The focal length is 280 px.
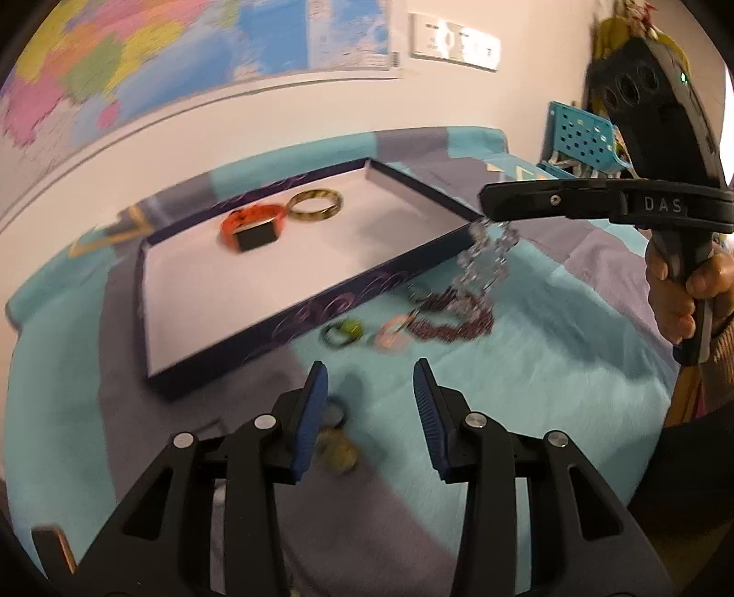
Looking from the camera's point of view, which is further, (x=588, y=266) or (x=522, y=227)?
(x=522, y=227)

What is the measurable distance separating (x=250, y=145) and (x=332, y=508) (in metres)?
0.40

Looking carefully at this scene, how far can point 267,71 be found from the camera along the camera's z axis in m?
0.26

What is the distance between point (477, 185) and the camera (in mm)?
360

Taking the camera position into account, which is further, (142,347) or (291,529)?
(142,347)

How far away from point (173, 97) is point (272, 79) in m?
0.13

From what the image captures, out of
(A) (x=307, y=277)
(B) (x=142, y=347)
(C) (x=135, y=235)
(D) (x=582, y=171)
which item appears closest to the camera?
(B) (x=142, y=347)

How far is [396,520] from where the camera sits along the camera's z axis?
108mm

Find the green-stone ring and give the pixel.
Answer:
(337, 448)

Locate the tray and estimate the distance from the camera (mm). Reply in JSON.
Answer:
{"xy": [294, 322], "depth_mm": 172}

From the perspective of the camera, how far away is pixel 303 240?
0.26 meters

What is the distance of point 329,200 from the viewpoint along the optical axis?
31.0 cm

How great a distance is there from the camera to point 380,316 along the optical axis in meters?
0.20

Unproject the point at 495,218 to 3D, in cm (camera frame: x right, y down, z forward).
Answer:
(6.3, -3.9, 12.9)

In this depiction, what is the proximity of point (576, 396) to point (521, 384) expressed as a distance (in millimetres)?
47

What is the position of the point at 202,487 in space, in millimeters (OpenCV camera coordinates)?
(-46, 52, 53)

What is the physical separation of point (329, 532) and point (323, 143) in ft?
1.42

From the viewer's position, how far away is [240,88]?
25.8cm

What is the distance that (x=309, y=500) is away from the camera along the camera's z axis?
0.11m

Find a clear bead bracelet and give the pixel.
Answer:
[486, 257]
